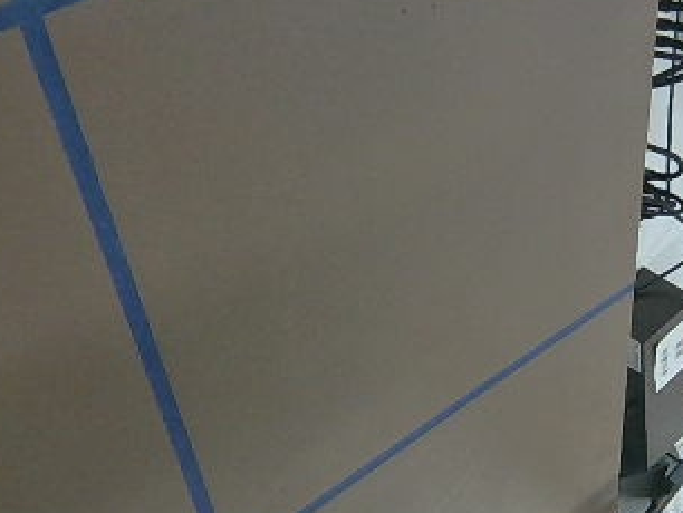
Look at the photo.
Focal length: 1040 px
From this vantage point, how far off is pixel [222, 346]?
22.9 inches
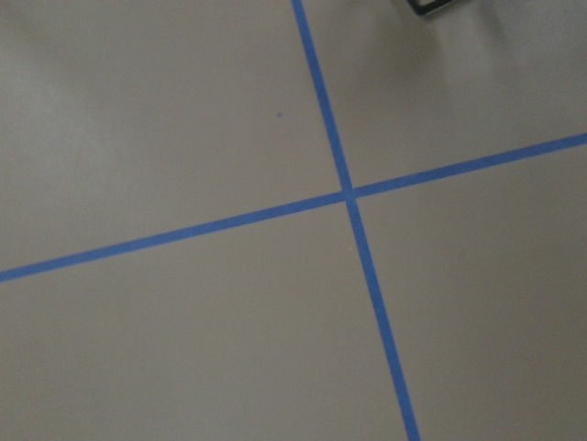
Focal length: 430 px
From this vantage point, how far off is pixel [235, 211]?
15.5 inches
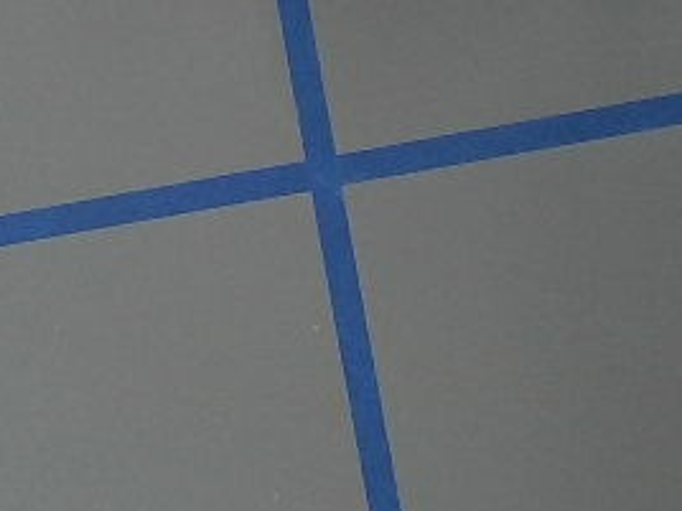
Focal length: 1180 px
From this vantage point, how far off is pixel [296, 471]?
15.0 inches
